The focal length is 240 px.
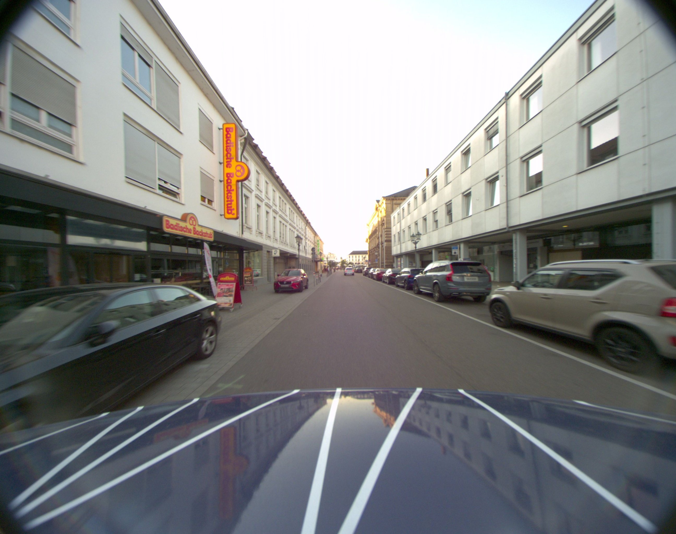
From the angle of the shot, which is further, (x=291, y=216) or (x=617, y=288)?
(x=291, y=216)

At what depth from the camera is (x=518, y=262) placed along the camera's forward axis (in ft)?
45.8

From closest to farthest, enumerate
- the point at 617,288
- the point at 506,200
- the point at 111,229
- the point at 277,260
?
1. the point at 617,288
2. the point at 111,229
3. the point at 506,200
4. the point at 277,260

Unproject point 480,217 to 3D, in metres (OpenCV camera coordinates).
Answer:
(10.15, -3.76, 17.11)

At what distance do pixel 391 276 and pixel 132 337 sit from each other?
1842 cm

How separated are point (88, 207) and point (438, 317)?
9.58 meters

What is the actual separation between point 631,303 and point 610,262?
12378 mm

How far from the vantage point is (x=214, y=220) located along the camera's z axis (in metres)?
13.6

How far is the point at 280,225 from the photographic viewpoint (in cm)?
2868

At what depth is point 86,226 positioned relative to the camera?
6739 mm

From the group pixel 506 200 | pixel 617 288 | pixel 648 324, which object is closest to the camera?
pixel 648 324

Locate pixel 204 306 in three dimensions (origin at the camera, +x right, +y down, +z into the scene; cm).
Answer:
(-262, 71, 460)

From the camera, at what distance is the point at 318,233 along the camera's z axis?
225 ft

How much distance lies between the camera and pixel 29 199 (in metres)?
4.31

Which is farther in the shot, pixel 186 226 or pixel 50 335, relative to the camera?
pixel 186 226

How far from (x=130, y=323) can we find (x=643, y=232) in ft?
60.5

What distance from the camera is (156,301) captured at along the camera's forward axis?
133 inches

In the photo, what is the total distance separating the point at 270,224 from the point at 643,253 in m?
24.9

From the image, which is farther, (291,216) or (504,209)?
(291,216)

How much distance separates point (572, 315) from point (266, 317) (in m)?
7.73

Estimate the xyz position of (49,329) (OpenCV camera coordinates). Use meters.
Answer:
(-3.74, 0.77, 3.06)

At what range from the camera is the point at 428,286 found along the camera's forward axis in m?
10.9

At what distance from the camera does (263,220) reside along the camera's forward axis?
22.0 m
